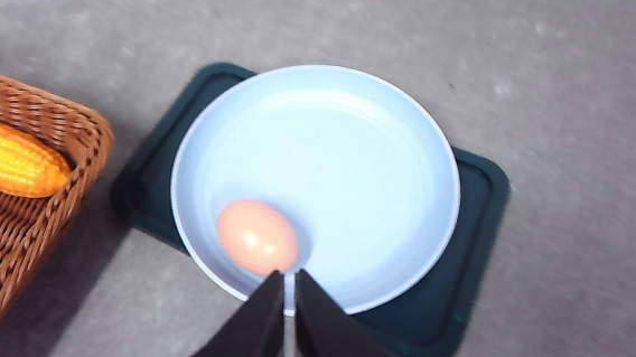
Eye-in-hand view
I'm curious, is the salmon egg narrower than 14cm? yes
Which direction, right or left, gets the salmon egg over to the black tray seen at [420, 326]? right
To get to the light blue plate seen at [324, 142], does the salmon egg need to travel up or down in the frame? up
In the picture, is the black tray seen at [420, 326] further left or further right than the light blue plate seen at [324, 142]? right
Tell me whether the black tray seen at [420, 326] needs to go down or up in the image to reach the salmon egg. up
